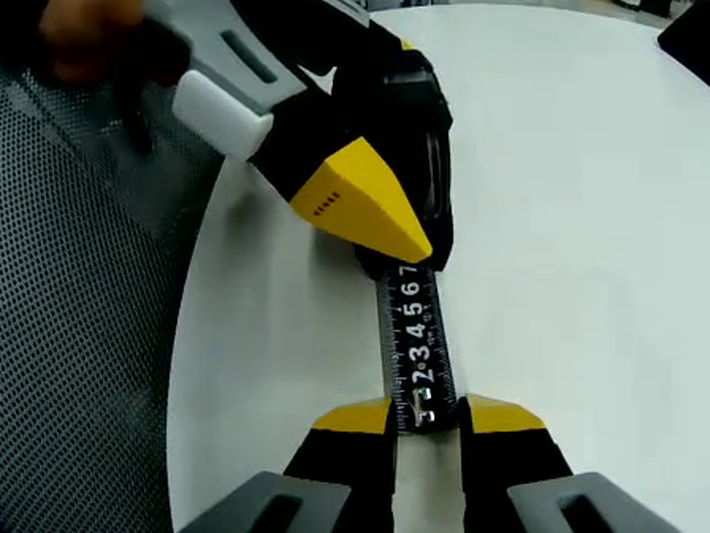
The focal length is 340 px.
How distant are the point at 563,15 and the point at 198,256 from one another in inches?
21.72

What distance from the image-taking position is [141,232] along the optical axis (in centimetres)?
18.3

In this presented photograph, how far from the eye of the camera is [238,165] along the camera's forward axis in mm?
232

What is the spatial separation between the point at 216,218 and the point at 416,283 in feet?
0.462

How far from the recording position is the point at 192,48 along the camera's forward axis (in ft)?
0.256

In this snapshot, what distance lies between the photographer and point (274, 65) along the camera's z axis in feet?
0.307

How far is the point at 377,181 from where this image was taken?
4.01 inches

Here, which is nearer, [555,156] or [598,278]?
[598,278]

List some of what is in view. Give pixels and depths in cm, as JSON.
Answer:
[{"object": "blade", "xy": [416, 325], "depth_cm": 12.9}]

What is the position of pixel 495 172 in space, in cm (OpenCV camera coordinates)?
(8.2, -5.6, 18.1)

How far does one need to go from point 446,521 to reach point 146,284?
0.196 m

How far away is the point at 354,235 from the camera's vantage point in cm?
11.1

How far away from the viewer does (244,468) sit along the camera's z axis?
0.410ft

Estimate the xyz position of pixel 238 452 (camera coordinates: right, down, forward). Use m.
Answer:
(-0.056, 0.083, 0.130)

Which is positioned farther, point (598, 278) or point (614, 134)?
point (614, 134)

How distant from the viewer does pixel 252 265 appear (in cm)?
18.0

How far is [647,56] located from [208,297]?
1.752 ft

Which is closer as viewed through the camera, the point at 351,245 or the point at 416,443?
the point at 416,443
